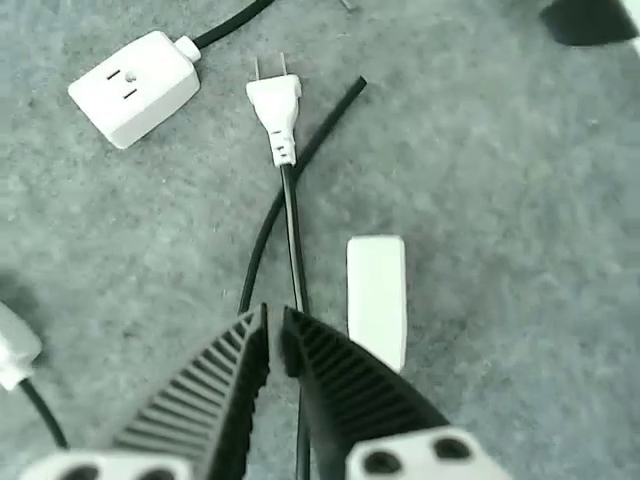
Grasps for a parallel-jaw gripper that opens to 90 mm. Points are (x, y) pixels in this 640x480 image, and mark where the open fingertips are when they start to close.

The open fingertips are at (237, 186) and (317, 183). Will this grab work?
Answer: No

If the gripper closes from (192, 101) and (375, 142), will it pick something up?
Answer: No

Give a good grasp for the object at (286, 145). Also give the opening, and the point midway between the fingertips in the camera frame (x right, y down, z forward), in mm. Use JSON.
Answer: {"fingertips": [[230, 202], [332, 44]], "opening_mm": 87, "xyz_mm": [-16, -54, 206]}

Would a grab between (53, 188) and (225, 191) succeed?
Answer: No

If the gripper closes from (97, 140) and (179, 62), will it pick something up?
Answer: No

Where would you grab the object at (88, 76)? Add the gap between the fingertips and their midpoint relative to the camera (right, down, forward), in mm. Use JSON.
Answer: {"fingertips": [[92, 150], [207, 33]], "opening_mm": 76, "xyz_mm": [-77, -69, 210]}

